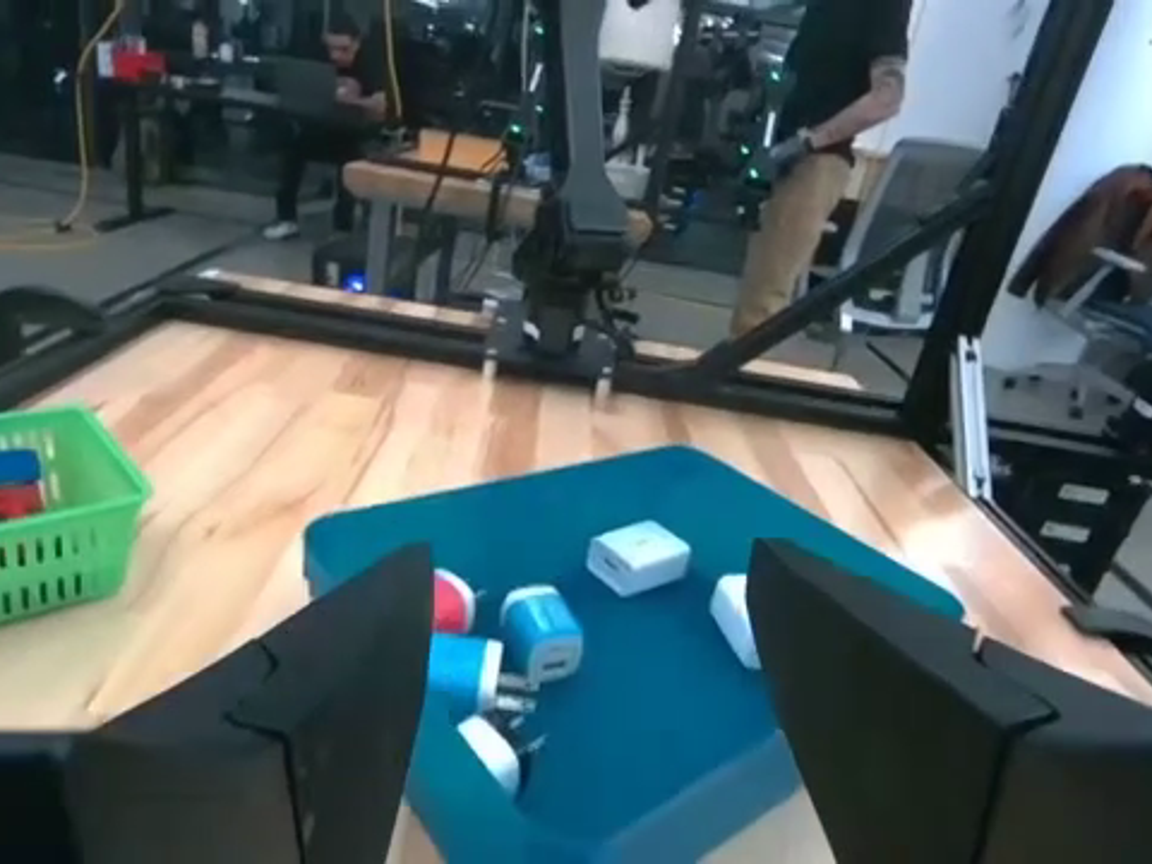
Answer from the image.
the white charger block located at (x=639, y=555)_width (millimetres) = 38
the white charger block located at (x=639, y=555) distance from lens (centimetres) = 43.7
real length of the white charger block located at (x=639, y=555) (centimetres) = 5.6
